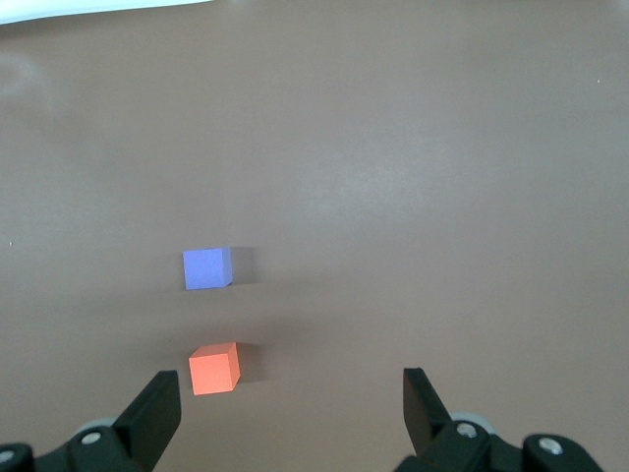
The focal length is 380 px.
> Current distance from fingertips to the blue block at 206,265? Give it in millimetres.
The gap is 445 millimetres.
